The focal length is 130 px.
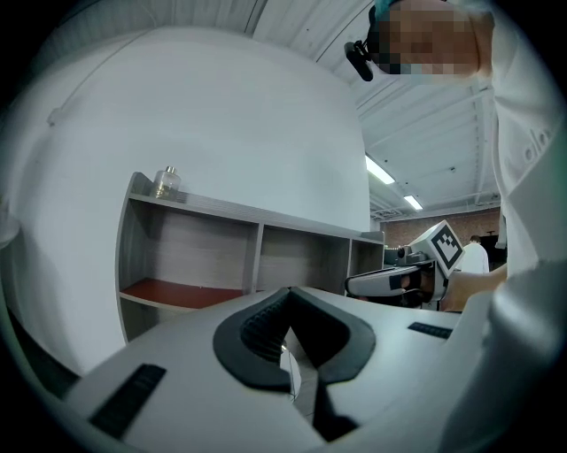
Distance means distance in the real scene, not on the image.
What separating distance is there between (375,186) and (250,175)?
3.172 metres

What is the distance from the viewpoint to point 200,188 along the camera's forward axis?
0.347 metres

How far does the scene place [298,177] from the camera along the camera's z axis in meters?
0.504

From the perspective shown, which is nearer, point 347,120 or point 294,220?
point 294,220

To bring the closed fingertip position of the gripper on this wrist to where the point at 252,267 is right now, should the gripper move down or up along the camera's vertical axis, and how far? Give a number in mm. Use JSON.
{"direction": "down", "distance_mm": 43}

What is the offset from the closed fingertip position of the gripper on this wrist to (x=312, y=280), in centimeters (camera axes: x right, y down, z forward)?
(9.5, 16.2, 37.7)

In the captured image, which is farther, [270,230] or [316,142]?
[316,142]

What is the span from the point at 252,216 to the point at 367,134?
2088 millimetres

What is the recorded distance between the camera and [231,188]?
39.1cm

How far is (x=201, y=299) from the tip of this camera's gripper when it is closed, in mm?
297

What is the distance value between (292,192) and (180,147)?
41.6cm

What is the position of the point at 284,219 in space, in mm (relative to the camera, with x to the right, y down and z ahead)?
(-3, -19, 455)

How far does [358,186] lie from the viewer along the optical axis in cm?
67.8

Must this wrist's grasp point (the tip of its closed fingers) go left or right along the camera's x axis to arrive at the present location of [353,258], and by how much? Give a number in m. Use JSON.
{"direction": "right", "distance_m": 0.296}

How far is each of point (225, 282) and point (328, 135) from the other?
2.649 feet

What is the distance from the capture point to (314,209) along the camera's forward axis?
0.524 metres

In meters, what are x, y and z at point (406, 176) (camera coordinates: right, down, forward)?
(2.462, -0.999, 2.093)

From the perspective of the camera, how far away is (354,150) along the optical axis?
714 mm

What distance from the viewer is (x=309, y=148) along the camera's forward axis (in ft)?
1.801

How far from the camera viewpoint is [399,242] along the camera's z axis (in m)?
3.513

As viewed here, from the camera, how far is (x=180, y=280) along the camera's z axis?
11.73 inches

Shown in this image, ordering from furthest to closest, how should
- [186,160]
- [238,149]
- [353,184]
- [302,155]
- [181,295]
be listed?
[353,184], [302,155], [238,149], [186,160], [181,295]

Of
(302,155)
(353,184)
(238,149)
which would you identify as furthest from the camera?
(353,184)

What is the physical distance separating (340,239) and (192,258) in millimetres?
461

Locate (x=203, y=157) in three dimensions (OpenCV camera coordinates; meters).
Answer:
(-0.261, -0.214, 0.359)

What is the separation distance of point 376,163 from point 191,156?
217.0cm

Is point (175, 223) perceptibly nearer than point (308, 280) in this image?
Yes
